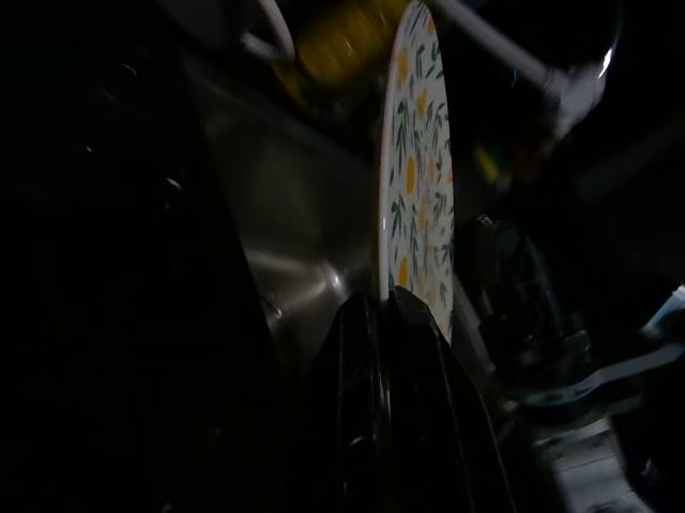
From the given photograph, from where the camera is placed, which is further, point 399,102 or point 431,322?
point 399,102

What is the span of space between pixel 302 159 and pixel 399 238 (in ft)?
1.250

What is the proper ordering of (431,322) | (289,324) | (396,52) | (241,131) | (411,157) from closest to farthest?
(431,322)
(396,52)
(411,157)
(241,131)
(289,324)

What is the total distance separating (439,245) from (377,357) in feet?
0.474

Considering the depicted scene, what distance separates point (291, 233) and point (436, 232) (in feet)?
1.335

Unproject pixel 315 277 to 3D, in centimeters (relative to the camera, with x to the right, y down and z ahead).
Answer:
(-4.7, 3.9, 69.8)

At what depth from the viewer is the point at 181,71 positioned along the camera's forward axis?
280 millimetres

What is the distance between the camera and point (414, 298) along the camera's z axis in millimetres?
97

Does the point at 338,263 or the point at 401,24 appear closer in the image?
the point at 401,24

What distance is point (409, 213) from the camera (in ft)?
0.486

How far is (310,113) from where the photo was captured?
1.545 ft

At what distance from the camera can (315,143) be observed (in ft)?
1.585

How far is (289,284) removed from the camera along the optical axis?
0.647m

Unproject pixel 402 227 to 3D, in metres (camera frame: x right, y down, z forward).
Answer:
(0.018, -0.008, 0.132)

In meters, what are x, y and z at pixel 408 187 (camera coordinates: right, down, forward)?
(0.021, -0.022, 0.146)

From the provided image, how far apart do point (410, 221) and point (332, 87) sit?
1.143 feet

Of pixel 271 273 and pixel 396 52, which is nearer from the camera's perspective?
pixel 396 52

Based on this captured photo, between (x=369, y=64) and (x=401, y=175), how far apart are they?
362 millimetres

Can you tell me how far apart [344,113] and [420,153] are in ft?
1.250

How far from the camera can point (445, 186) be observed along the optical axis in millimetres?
226

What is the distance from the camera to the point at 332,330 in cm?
9.2

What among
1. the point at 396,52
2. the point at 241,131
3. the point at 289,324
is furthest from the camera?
the point at 289,324

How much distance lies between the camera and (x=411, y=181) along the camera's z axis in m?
0.153
